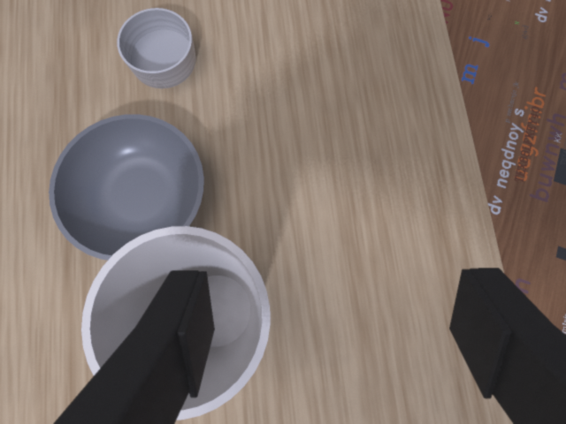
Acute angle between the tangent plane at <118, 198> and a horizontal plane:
0 degrees
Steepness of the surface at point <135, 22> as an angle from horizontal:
86 degrees
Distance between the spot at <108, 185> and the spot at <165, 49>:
10.4 centimeters
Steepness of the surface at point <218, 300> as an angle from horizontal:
0 degrees
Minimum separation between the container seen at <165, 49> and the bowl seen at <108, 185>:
3.1 centimeters
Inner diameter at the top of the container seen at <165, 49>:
4.6 centimeters
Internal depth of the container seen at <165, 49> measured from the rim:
1.8 centimeters
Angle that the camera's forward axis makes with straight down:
13 degrees
